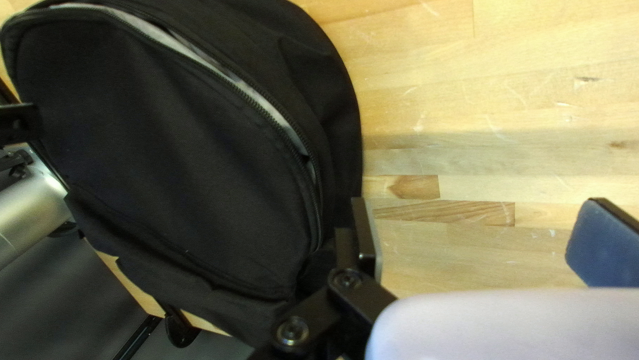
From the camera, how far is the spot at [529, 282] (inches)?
Around 13.9 inches.
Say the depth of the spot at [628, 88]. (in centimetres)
23.1 centimetres.
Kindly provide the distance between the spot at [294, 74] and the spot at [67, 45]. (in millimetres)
Close to 155 millimetres.
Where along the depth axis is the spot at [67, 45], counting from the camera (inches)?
9.9 inches from the camera.
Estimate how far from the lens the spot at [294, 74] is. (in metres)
It's about 0.250 metres away.
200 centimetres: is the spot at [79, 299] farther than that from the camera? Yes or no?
No
